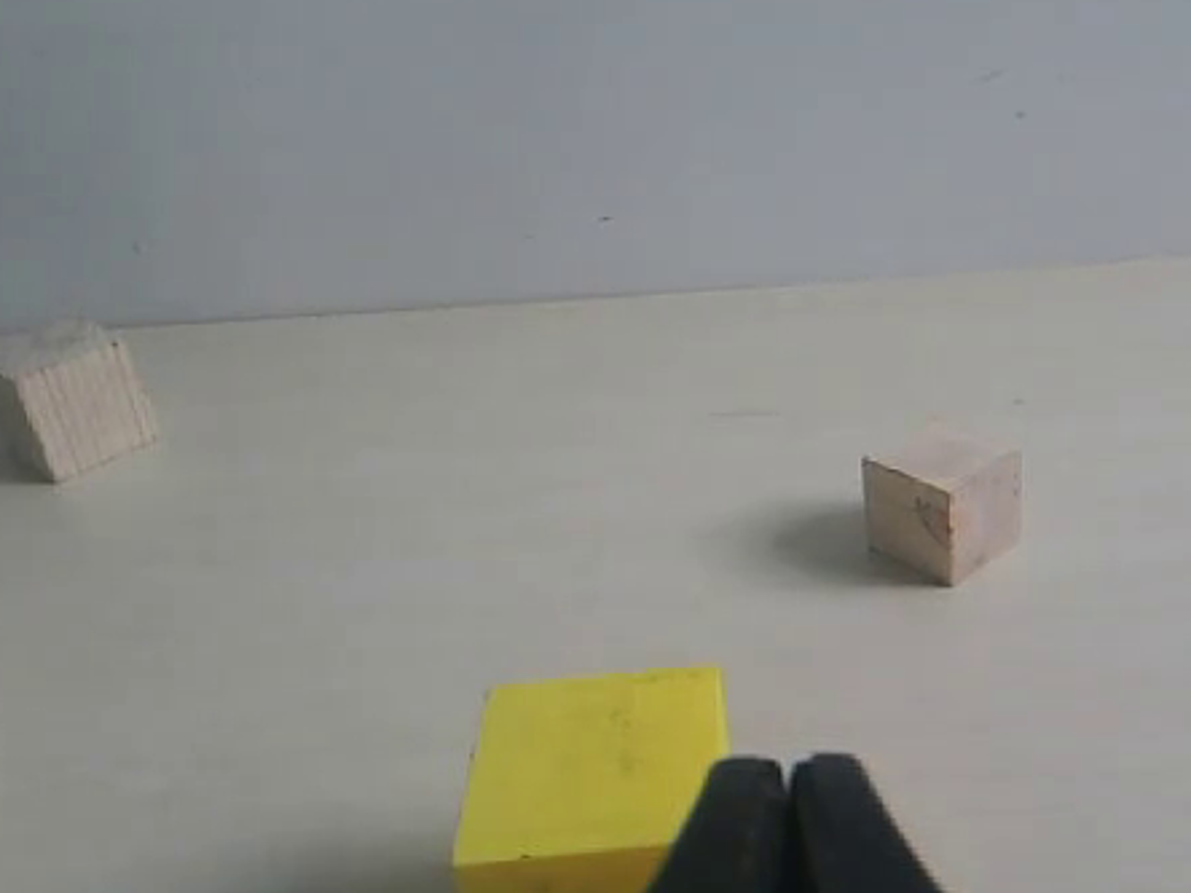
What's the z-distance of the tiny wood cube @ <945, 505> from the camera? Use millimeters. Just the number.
439
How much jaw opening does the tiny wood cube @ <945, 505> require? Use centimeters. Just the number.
5.5
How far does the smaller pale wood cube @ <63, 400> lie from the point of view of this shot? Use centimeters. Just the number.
56.8
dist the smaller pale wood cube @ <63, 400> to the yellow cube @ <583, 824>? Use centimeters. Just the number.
39.3
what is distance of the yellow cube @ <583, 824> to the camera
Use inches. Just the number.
11.6
